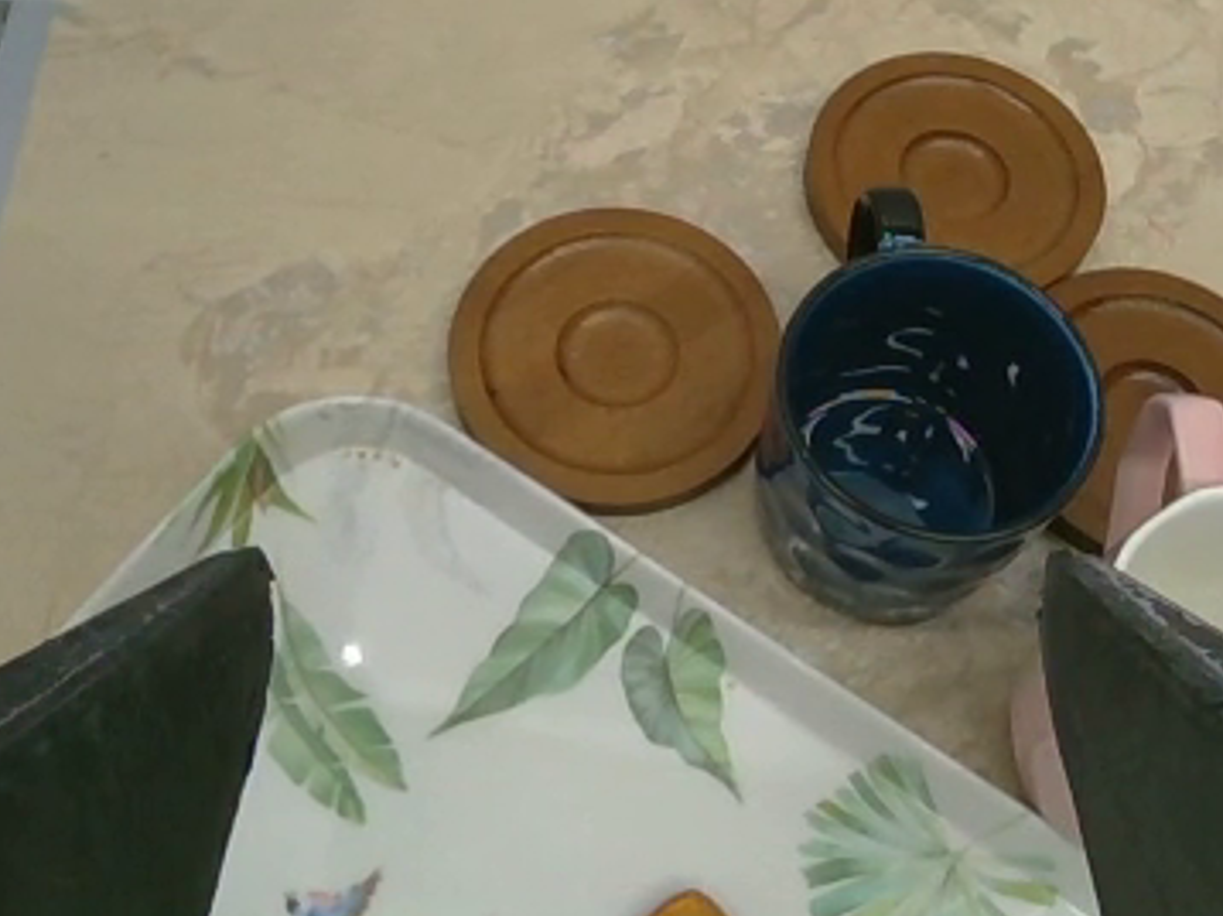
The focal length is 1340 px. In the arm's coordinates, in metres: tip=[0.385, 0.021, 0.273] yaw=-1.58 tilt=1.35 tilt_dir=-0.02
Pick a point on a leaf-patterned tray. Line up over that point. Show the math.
Leaf-patterned tray: pixel (524, 743)
Going straight down, the gripper lands at: (623, 895)
Gap right in the image: about -0.029 m
Gap up in the image: about 0.041 m
Image right, in the arm's axes = (cos(yaw), sin(yaw)) = (cos(-1.58), sin(-1.58)) = (-0.009, -1.000)
Image up, in the arm's axes = (-sin(yaw), cos(yaw)) = (1.000, -0.009)
Move = gap right * image right + gap up * image up = -0.029 * (-0.009, -1.000) + 0.041 * (1.000, -0.009) = (0.041, 0.029) m
Goal = tip + move = (0.385, 0.021) + (0.041, 0.029) = (0.426, 0.050) m
Distance to move = sqrt(0.041^2 + 0.029^2) = 0.050 m
Lined up before the move (within 0.02 m)? 0.050 >= 0.02, so no
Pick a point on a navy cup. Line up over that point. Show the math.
Navy cup: pixel (927, 439)
Going straight down, the gripper lands at: (623, 895)
Gap right in the image: about 0.090 m
Gap up in the image: about 0.132 m
Image right, in the arm's axes = (cos(yaw), sin(yaw)) = (cos(-1.58), sin(-1.58)) = (-0.009, -1.000)
Image up, in the arm's axes = (-sin(yaw), cos(yaw)) = (1.000, -0.009)
Move = gap right * image right + gap up * image up = 0.090 * (-0.009, -1.000) + 0.132 * (1.000, -0.009) = (0.131, -0.091) m
Goal = tip + move = (0.385, 0.021) + (0.131, -0.091) = (0.516, -0.070) m
Distance to move = sqrt(0.131^2 + (-0.091)^2) = 0.160 m
Lined up before the move (within 0.02 m)? 0.160 >= 0.02, so no
